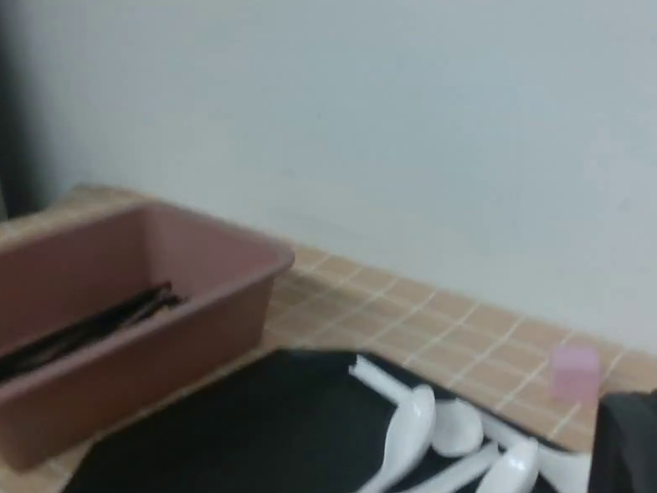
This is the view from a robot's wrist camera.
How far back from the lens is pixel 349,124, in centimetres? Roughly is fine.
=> 81 centimetres.
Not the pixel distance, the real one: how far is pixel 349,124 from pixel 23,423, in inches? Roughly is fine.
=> 18 inches.
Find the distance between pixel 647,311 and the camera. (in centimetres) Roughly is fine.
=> 66 centimetres.
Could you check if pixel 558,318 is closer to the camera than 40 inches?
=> Yes.
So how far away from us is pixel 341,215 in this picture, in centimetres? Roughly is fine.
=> 86 centimetres.
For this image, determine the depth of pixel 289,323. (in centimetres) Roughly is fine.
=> 71 centimetres.
